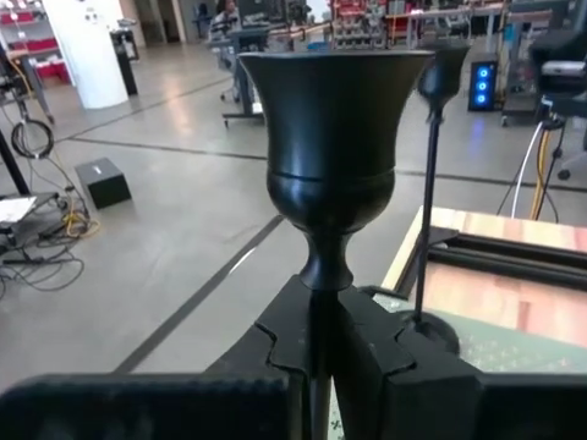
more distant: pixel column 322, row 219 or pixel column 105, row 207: Pixel column 105, row 207.
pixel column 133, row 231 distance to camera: 2.6m.
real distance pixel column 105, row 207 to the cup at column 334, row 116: 3.2m.
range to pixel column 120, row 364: 1.6m.
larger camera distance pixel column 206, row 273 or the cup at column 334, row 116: Pixel column 206, row 273.
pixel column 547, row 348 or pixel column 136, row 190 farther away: Pixel column 136, row 190.
